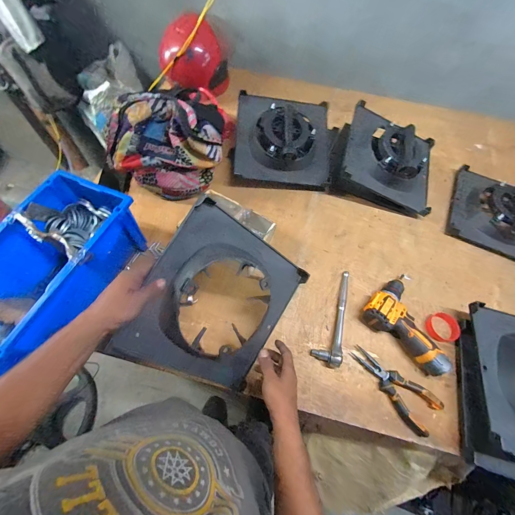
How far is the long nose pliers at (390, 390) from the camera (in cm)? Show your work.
Opposite edges: (349, 354), (428, 434)
Real span across the view ≈ 25.3 cm
Span in pixels = √((428 - 349)² + (434 - 354)²) = 112 px
Focal length ≈ 260 px
Depth = focal length · real span / span in pixels = 260 · 25.3 / 112 = 58.7 cm
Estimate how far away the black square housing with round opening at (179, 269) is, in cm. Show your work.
Opposite edges: (216, 202), (120, 359)
Real span across the view ≈ 35.6 cm
Span in pixels = √((216 - 120)² + (359 - 202)²) = 184 px
Depth = focal length · real span / span in pixels = 260 · 35.6 / 184 = 50.3 cm
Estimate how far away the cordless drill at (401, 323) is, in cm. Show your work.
Opposite edges: (387, 282), (437, 376)
Real span across the view ≈ 26.3 cm
Span in pixels = √((437 - 387)² + (376 - 282)²) = 106 px
Depth = focal length · real span / span in pixels = 260 · 26.3 / 106 = 64.5 cm
